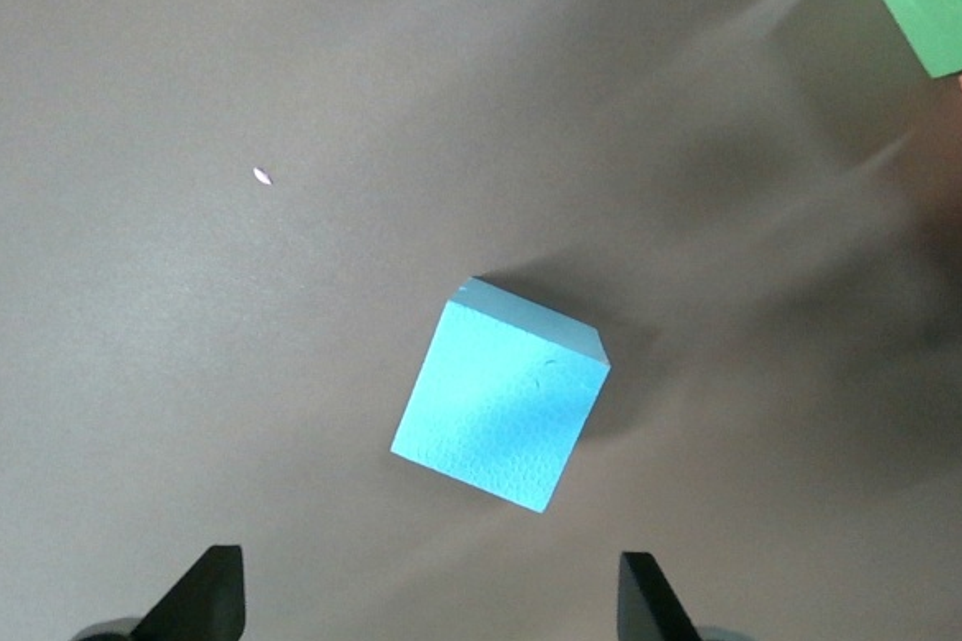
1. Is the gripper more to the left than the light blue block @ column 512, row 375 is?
Yes.
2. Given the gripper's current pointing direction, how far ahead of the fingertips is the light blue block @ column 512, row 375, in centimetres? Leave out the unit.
5.4
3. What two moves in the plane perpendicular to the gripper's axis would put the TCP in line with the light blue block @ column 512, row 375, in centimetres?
right by 2.4; up by 4.7
